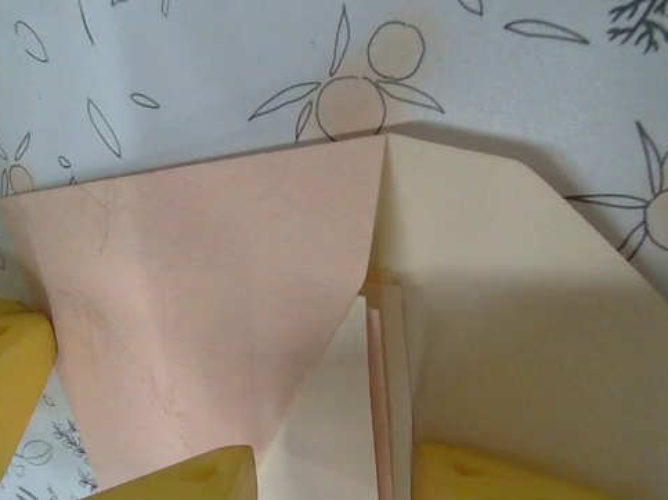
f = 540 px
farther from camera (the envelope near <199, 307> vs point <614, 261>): The envelope near <199, 307>.
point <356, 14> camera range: 3.0 inches.
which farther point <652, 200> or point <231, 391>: Point <231, 391>.
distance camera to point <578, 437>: 3.1 inches.
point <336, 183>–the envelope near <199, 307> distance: 1.6 inches.
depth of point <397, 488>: 3.7 inches.
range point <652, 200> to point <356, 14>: 1.8 inches.
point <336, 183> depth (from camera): 3.4 inches.
